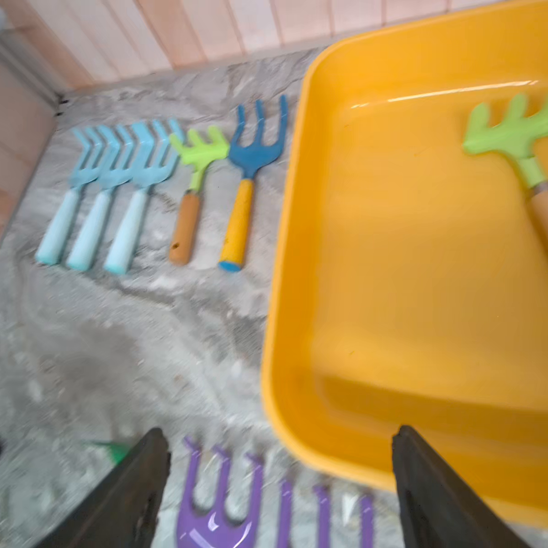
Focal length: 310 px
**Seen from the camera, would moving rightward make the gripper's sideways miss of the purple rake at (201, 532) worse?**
yes

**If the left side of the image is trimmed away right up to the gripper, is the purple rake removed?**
yes

